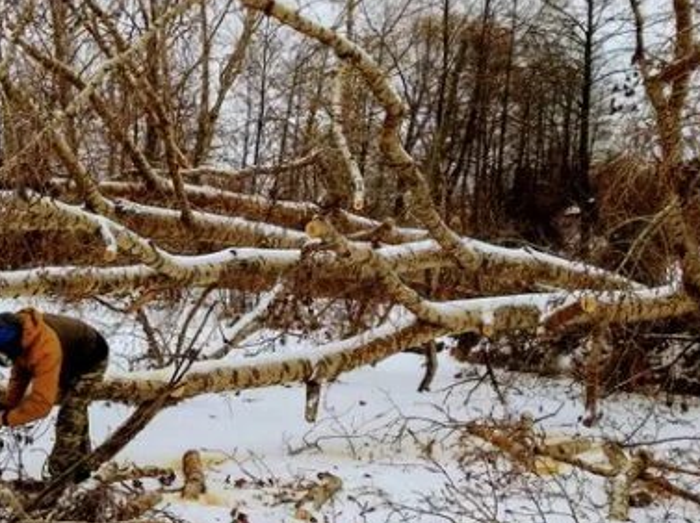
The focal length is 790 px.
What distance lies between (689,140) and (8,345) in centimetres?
347

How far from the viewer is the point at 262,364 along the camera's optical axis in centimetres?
411

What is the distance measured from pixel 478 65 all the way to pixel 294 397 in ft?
55.5

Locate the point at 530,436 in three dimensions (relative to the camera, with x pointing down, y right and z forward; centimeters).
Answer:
(120, 120, 571)

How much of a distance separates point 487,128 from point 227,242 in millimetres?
21115

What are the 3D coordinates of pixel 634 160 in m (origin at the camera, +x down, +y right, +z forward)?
(-0.51, 1.39, 4.22)

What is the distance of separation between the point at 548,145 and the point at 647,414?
1938 cm

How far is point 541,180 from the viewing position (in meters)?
23.8

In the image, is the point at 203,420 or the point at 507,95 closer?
the point at 203,420

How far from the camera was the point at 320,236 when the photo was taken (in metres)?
3.91

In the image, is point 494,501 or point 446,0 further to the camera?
point 446,0

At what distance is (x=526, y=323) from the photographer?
5.16 metres

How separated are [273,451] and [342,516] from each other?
1667mm

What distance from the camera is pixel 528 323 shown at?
5.17m

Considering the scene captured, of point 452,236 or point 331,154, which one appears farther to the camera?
point 331,154

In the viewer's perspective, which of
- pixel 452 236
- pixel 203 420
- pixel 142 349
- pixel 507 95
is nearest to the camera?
pixel 452 236

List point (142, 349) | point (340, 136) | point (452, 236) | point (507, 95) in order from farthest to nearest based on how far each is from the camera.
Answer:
point (507, 95) > point (142, 349) > point (340, 136) > point (452, 236)

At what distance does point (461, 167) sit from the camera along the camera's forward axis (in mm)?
22045

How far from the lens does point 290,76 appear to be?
641 centimetres

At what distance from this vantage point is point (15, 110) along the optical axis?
2.10 meters

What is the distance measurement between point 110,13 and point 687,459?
16.8ft

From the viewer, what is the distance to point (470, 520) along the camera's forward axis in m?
4.63

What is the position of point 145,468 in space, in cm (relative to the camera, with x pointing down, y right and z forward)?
(141, -139, 523)
